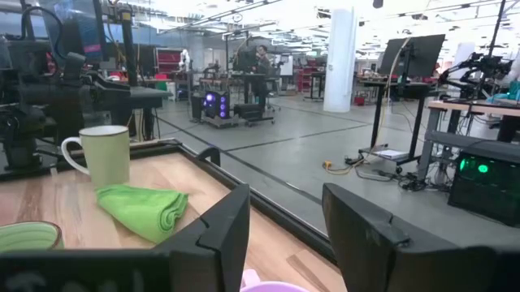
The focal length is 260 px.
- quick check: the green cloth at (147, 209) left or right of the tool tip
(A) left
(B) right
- A
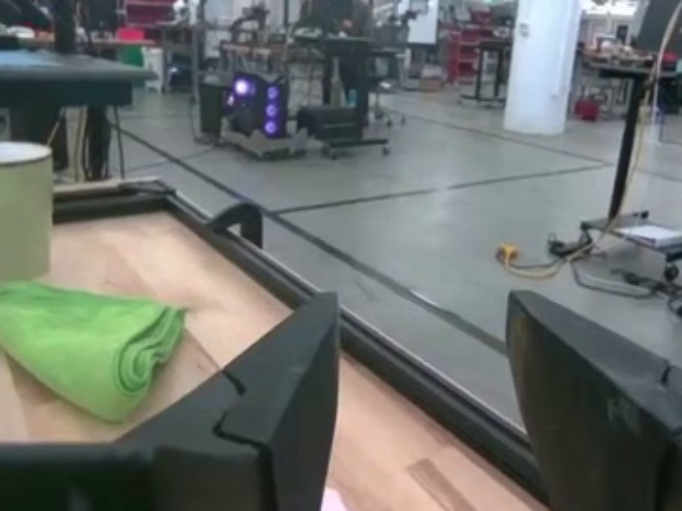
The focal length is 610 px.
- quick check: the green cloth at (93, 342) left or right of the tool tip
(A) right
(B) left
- B
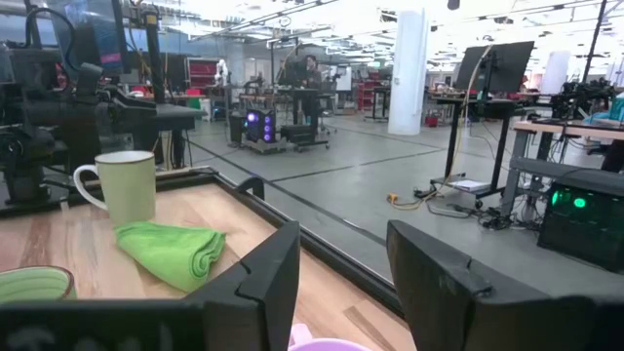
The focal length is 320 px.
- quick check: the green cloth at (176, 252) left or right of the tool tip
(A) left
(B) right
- A
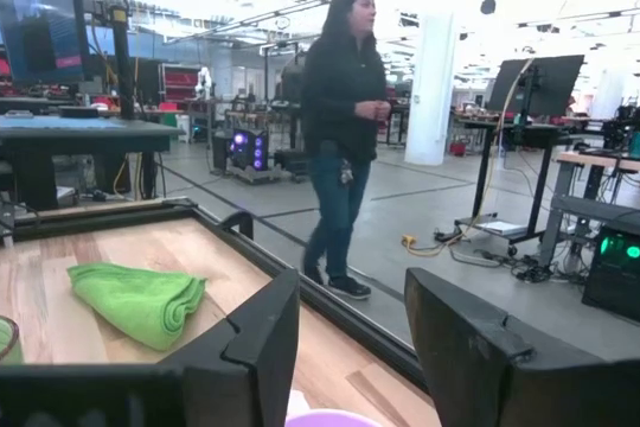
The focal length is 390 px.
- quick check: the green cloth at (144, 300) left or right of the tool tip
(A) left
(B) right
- A
